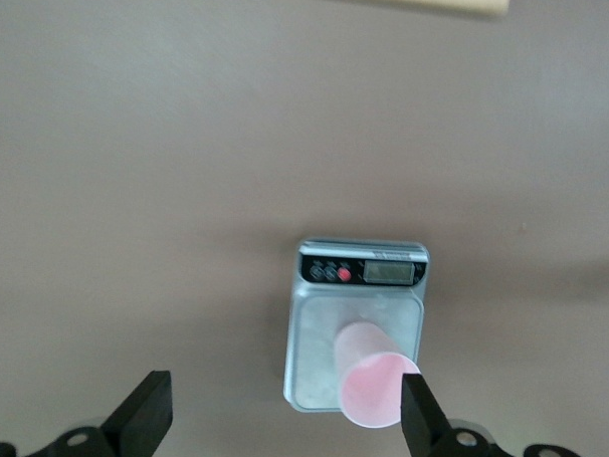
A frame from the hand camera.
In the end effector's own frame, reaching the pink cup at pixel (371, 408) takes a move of 63 mm right, 111 mm down and 177 mm forward.
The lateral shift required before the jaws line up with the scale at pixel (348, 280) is 47 mm right.
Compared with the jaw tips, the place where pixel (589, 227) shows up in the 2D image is higher.
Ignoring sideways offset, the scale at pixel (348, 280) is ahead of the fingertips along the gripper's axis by 239 mm.
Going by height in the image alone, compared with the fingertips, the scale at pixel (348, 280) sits higher.
